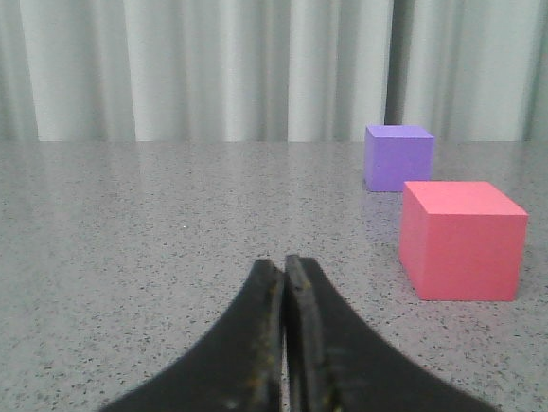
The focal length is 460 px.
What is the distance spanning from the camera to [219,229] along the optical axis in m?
0.404

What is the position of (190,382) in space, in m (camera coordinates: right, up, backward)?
(-0.011, -0.023, -0.063)

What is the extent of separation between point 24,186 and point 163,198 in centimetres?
16.4

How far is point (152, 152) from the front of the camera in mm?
647

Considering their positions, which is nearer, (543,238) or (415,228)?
(415,228)

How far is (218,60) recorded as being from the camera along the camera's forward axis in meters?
0.680

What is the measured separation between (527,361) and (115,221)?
33.3cm

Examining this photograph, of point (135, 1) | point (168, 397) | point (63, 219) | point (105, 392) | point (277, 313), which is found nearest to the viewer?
point (168, 397)

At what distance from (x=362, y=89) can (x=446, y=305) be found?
1.513 feet

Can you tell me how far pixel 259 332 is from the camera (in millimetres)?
79

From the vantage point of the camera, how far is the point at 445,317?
11.11 inches

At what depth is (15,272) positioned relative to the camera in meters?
0.339

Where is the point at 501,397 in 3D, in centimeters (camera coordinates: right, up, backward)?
(10.7, -9.0, -22.4)

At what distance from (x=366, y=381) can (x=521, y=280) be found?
30.4cm

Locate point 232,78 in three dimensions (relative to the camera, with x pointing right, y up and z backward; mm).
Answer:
(-61, 186, -668)

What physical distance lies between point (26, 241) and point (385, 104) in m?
0.516

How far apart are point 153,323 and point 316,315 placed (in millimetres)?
217

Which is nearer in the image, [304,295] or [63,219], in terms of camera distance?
[304,295]

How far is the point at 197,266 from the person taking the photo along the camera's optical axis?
342mm

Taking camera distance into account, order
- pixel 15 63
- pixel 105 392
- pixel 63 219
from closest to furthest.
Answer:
pixel 105 392 → pixel 63 219 → pixel 15 63

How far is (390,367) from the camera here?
0.068 meters

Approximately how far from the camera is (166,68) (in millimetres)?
683

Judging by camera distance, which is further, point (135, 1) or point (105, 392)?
point (135, 1)
